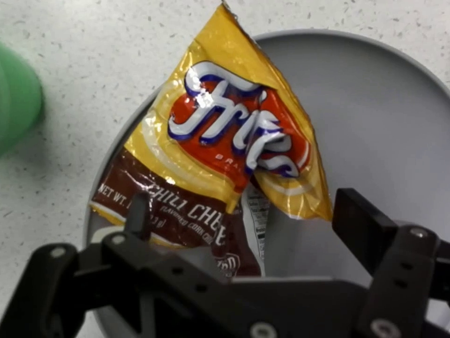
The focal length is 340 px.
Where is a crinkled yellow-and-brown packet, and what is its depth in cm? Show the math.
Pixel: (223, 130)
Opposite edges: (153, 103), (322, 218)
Size in pixels = √((322 - 153)² + (218 - 103)²) = 204 px
Physical size ≈ 10.4 cm
Depth = focal length × physical size / size in pixels = 340 × 10.4 / 204 = 17.3 cm
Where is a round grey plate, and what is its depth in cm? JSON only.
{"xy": [392, 125], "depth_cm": 21.9}
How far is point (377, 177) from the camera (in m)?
0.226
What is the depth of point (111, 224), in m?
0.206
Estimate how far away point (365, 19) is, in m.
0.209
